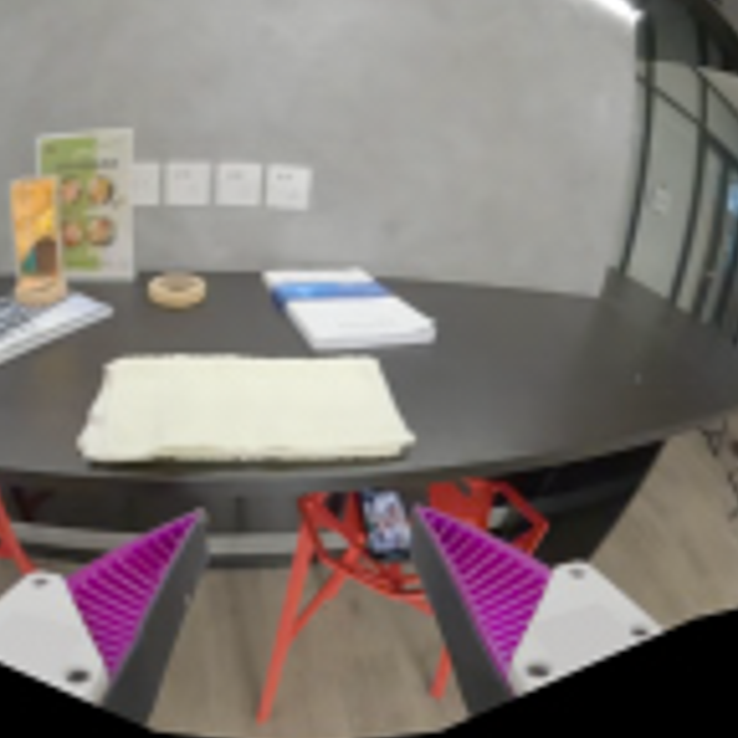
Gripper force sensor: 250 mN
### What's the range from the camera to point [171, 248], in millimeters? Format: JSON
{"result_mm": 835}

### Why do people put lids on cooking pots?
A lid traps heat and steam so food cooks faster.

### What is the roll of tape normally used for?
It is used for sticking or sealing things together.

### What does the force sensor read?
The force sensor reads 250 mN.

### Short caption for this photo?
Gripper facing a cloth on a dark table

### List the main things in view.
Table, cloth, tape roll, papers, signs, red chair, gripper fingers

